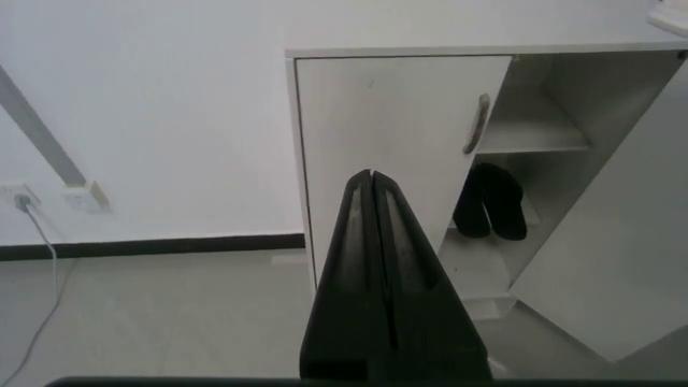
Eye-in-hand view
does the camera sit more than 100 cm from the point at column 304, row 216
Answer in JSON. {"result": false}
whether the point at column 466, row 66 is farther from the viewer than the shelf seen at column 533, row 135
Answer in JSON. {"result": false}
